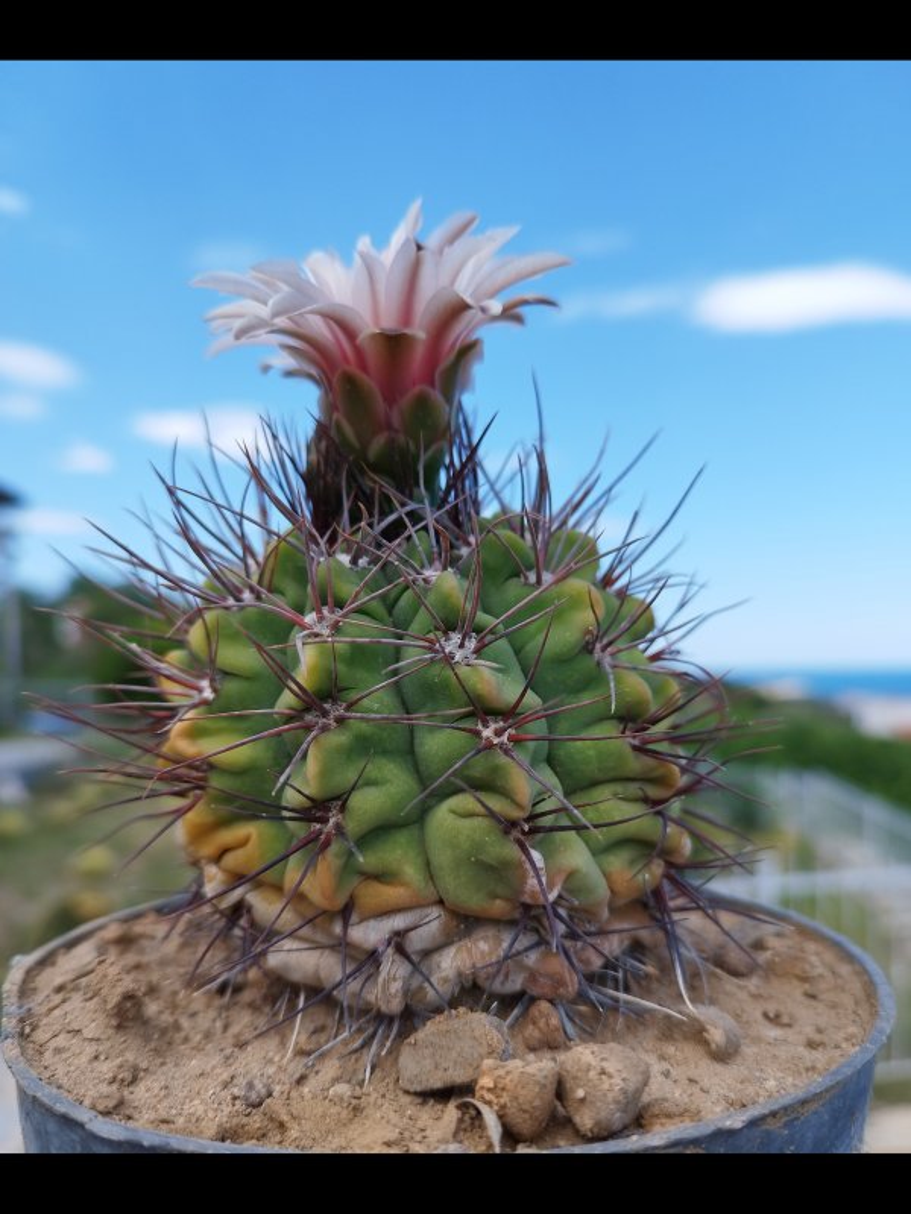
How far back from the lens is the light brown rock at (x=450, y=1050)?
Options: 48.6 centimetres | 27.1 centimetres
27.1 centimetres
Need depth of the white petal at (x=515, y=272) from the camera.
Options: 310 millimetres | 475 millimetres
310 millimetres
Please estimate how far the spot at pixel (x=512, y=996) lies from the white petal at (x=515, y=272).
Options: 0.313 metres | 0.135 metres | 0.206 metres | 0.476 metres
0.135 metres
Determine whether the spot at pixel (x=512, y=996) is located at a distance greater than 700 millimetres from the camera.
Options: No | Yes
No
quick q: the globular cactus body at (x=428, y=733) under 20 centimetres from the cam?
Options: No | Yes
No
